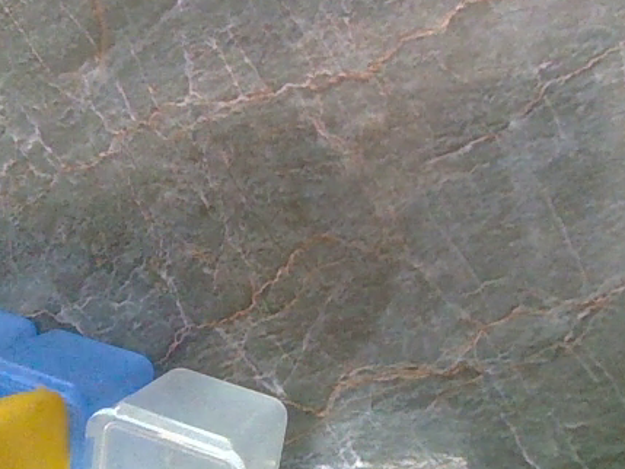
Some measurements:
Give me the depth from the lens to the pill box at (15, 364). The pill box at (15, 364) appears at a camera distance of 104 mm.
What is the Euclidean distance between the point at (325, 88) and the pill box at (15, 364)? The distance from the point at (325, 88) to the pill box at (15, 364) is 73 mm.
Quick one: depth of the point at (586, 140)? The distance between the lens and the point at (586, 140) is 86 mm.
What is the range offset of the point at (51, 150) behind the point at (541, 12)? The point at (51, 150) is more remote from the camera than the point at (541, 12) by 34 mm.
